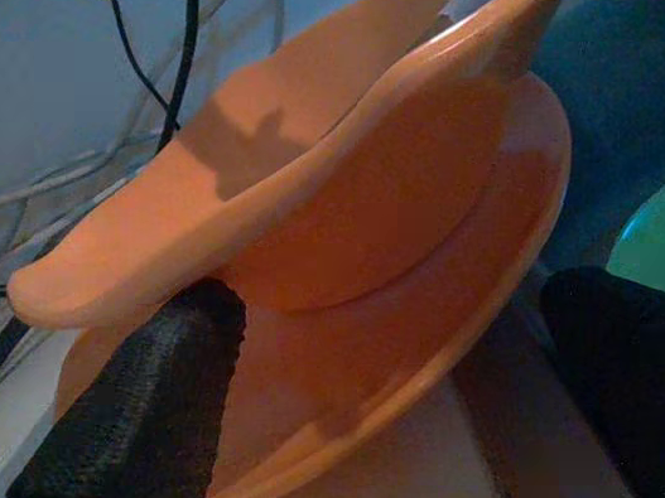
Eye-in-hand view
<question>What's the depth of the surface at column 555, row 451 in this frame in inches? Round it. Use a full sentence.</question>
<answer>The distance between the lens and the surface at column 555, row 451 is 4 inches.</answer>
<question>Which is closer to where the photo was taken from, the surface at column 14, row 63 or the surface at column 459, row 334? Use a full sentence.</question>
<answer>Looking at the surface at column 14, row 63 and the surface at column 459, row 334, the camera sits closer to the surface at column 459, row 334.</answer>
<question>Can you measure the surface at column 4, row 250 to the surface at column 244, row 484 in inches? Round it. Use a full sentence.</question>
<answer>The distance from the surface at column 4, row 250 to the surface at column 244, row 484 is 17 inches.</answer>
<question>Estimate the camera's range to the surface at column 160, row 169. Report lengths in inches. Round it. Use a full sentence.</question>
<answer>The scene depth at the surface at column 160, row 169 is 9 inches.</answer>
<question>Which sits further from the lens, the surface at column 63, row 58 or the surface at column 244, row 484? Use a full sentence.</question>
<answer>Looking at the surface at column 244, row 484 and the surface at column 63, row 58, the one further back is the surface at column 63, row 58.</answer>
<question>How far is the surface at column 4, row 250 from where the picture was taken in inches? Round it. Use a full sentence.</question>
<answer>The camera sees the surface at column 4, row 250 at a depth of 18 inches.</answer>
